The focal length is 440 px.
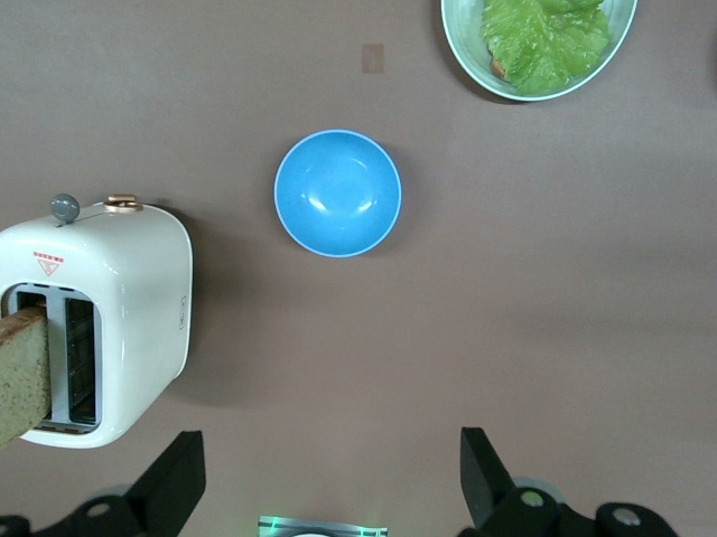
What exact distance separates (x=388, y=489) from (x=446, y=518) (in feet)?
0.336

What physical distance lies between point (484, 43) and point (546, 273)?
27.6 centimetres

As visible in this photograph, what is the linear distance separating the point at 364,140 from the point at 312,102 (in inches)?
3.48

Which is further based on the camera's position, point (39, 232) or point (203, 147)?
point (203, 147)

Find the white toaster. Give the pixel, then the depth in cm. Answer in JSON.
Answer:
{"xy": [106, 319], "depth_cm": 38.6}

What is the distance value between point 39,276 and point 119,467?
384 mm

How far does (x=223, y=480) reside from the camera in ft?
2.066

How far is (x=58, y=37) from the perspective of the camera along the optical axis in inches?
18.45

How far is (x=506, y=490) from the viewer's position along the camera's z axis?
0.112 metres

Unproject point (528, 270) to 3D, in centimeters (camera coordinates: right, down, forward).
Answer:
(20.6, -0.4, 53.7)

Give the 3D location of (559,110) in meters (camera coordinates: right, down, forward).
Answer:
(0.222, -0.184, 0.484)

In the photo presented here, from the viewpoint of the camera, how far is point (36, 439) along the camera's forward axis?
0.418 metres

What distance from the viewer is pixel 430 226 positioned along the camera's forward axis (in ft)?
1.717

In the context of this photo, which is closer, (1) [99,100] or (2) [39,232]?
(2) [39,232]

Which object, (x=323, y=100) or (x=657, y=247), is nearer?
(x=323, y=100)

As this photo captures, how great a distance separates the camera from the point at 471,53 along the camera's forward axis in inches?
18.11

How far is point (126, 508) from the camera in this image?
0.104m

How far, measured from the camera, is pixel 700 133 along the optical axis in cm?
49.0
